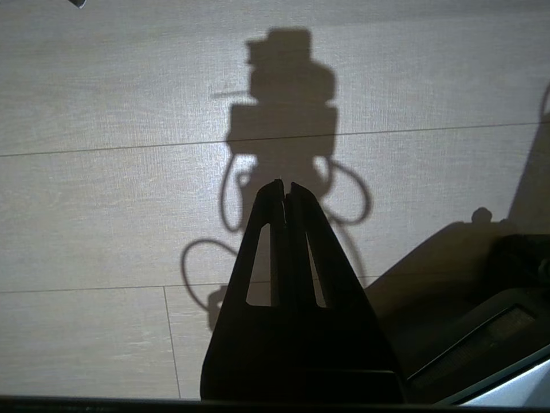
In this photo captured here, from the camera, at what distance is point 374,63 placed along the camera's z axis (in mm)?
456

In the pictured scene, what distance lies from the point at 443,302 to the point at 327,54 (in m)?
0.372

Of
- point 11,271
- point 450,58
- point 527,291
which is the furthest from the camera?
point 11,271

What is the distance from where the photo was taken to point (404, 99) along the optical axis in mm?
468

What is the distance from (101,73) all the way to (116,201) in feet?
0.531

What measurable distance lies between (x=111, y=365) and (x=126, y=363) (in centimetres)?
2.5

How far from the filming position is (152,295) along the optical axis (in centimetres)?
52.8

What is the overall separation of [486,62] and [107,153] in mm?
479

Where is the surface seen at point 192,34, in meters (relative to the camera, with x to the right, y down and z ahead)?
(-0.099, -0.205, 0.439)

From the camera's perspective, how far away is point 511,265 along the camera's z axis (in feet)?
1.485

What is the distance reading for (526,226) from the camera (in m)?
0.518

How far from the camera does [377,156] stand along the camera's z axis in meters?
0.486

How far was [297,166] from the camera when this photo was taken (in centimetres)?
48.6

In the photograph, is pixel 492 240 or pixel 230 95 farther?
pixel 492 240

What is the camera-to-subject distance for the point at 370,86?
46.3 cm

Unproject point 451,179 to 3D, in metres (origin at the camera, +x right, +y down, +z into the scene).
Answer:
(0.228, -0.035, 0.497)

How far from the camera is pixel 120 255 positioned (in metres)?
0.511

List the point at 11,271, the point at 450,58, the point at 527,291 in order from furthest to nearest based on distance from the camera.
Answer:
1. the point at 11,271
2. the point at 450,58
3. the point at 527,291

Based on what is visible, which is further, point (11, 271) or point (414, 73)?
point (11, 271)

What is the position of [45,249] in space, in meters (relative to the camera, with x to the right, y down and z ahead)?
(-0.325, 0.061, 0.506)

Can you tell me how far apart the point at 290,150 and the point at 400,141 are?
0.453 feet

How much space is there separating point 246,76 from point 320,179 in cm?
16.0

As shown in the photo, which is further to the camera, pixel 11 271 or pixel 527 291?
pixel 11 271
